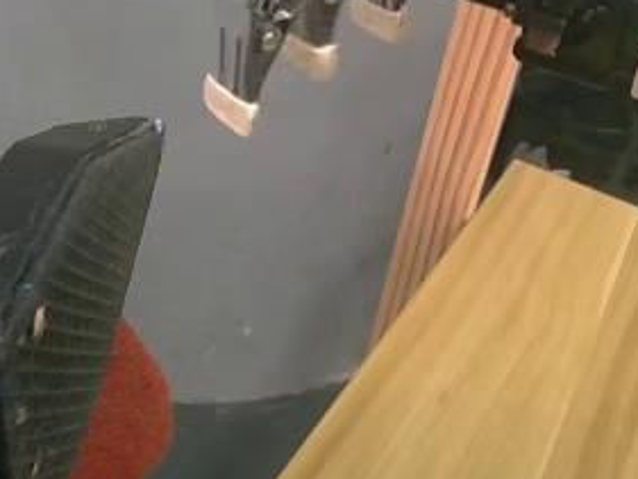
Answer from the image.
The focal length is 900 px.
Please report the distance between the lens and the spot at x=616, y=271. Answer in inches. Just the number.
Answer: 21.3
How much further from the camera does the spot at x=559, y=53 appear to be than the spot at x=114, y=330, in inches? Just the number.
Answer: 5.0
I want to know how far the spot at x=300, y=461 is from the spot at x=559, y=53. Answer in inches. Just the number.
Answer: 9.8
